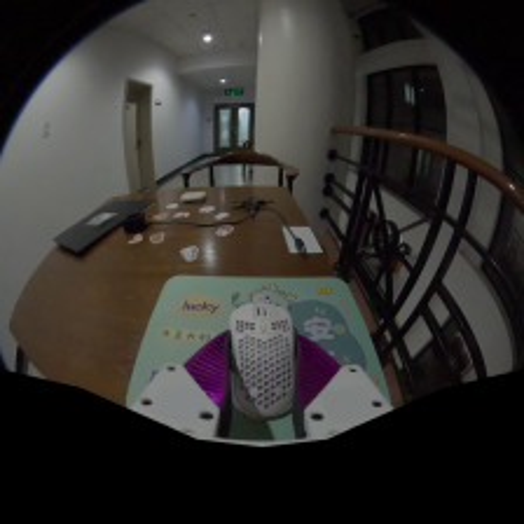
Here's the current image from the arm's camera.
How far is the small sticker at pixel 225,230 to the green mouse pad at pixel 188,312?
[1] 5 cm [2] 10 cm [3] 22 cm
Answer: [3]
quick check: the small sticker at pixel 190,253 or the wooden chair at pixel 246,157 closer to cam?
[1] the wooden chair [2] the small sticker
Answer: [2]
